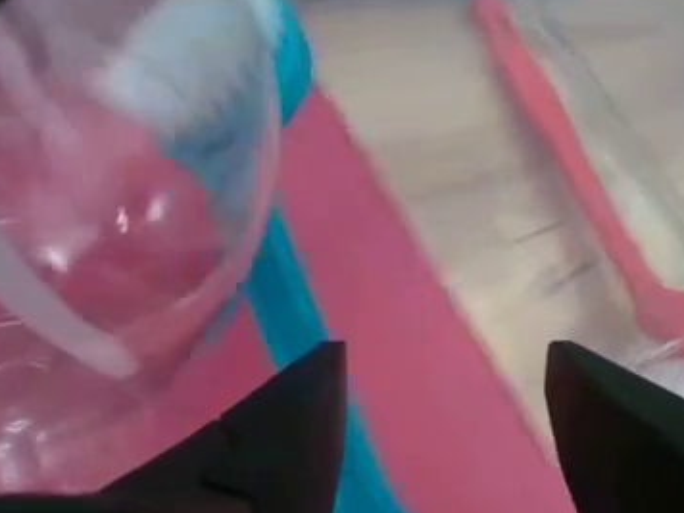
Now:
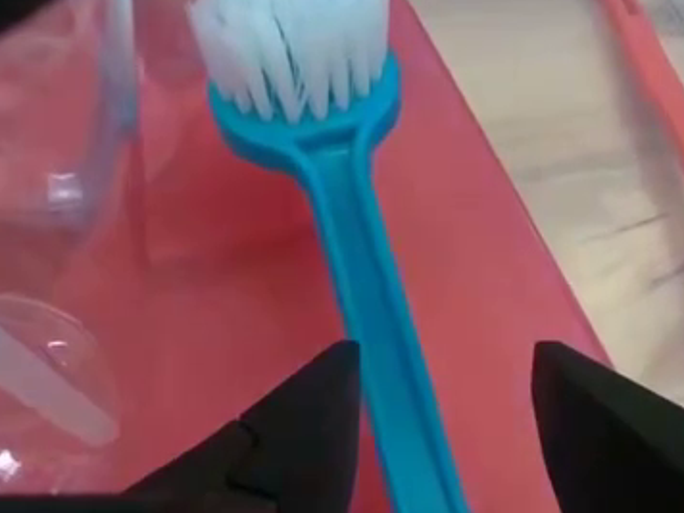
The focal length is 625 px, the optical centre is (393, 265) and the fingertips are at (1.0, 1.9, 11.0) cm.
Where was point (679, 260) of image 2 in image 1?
[572, 266]
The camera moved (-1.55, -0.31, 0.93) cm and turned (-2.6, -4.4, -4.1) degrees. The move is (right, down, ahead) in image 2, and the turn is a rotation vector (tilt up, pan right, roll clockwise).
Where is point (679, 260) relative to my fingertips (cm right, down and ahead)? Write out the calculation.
Match in image 1: (572, 266)
Lens distortion: small
Without the rotation = (572, 266) rotated by (2.6, 4.4, 4.1) degrees = (626, 252)
Shift in x = 626 - 679 = -53 px
Pixels from centre = 626 - 393 = 233 px
Depth = (focal length * move right - pixels from centre * move ahead) / shift = (625 * (-1.55) - 233 * 0.93) / (-53) = (-968.75 - 216.69) / (-53) = -1185.44 / (-53) = 22.4 cm
Right of the camera = (x - centre x) * depth / focal length = (679 - 393) * 22.4 / 625 = 10.3 cm
Down from the camera = (y - centre y) * depth / focal length = (260 - 265) * 22.4 / 625 = -0.2 cm
Offset = (right, down, depth) - fingertips = (10.3, -0.2, 22.4) - (1.0, 1.9, 11.0) = (9.3, -2.1, 11.4) cm
Would the fingertips close on that exact spot? no
